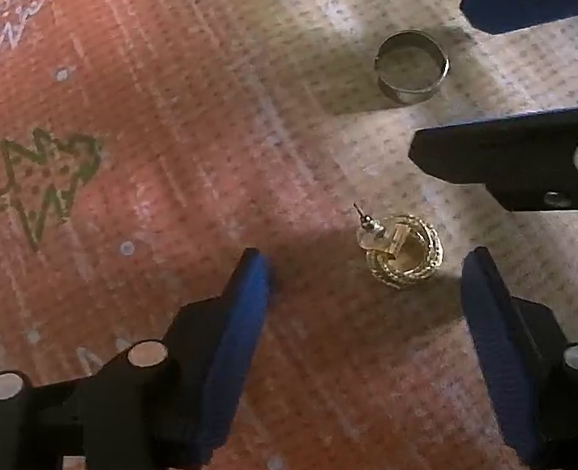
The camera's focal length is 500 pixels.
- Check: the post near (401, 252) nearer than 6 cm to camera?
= No.
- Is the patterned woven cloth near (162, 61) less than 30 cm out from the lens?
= Yes.
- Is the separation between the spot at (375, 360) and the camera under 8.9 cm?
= No.
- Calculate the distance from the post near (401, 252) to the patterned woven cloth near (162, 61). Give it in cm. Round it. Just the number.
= 9
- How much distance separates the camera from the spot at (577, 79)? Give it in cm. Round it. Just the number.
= 13
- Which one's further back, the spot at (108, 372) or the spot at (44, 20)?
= spot at (44, 20)
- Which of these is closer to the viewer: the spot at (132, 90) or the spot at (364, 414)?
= spot at (364, 414)
